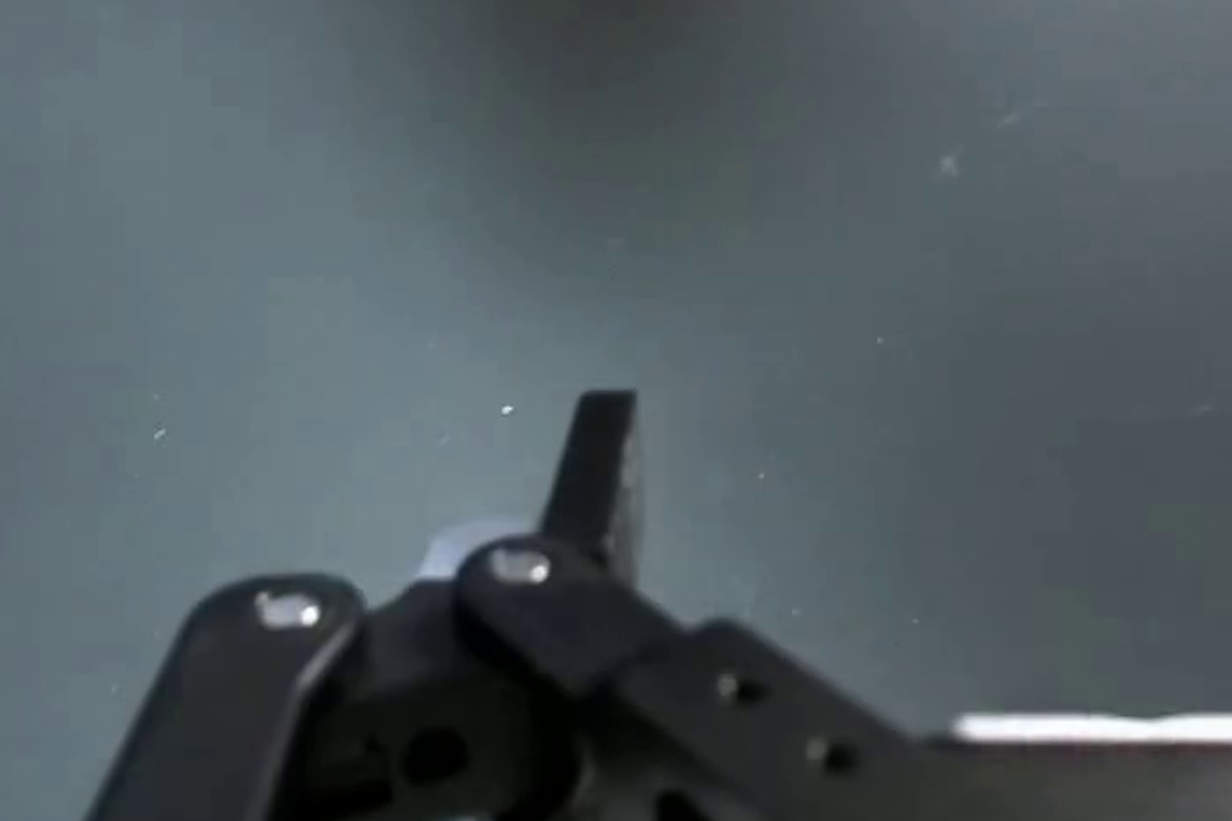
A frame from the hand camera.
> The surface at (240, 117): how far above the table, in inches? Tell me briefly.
Its height is 0.0 inches.
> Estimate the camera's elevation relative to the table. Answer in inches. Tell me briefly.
The camera is at 19.1 inches.
